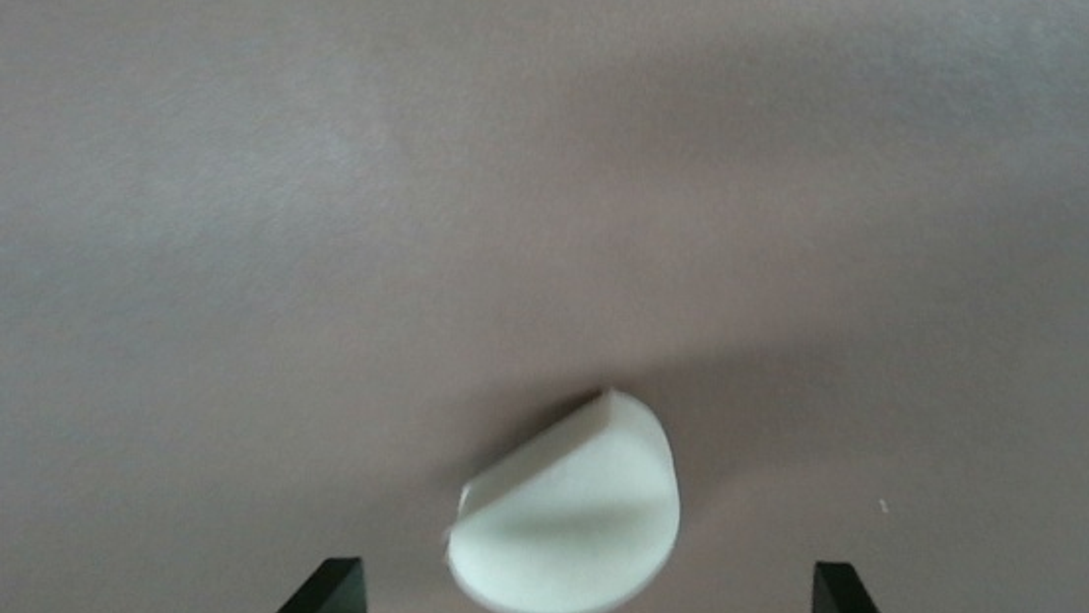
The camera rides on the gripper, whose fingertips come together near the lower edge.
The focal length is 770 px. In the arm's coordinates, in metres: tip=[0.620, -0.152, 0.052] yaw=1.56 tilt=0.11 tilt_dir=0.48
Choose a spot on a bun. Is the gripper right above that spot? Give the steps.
Bun: pixel (566, 527)
Spot straight below the gripper: (590, 525)
Gap right in the picture ≈ -0.006 m
Gap up in the picture ≈ -0.001 m
Picture right, in the arm's axes = (cos(yaw), sin(yaw)) = (cos(1.56), sin(1.56)) = (0.011, 1.000)
Picture up, in the arm's axes = (-sin(yaw), cos(yaw)) = (-1.000, 0.011)
Move = gap right × picture right + gap up × picture up = -0.006 × (0.011, 1.000) + (-0.001) × (-1.000, 0.011) = (0.001, -0.006) m
New position = tip + move = (0.620, -0.152) + (0.001, -0.006) = (0.621, -0.158) m
Length of the move = √(0.001² + (-0.006)²) = 0.006 m
Lined up (within 0.02 m)? 0.006 < 0.02, so yes
